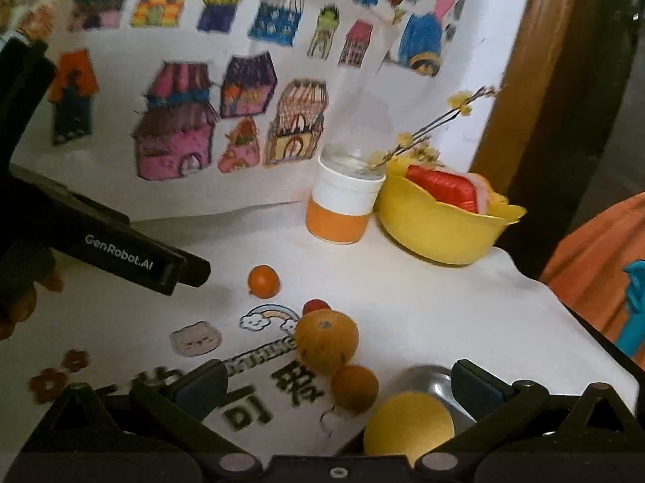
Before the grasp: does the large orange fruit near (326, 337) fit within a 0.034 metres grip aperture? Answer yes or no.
no
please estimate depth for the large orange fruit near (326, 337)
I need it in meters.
0.240
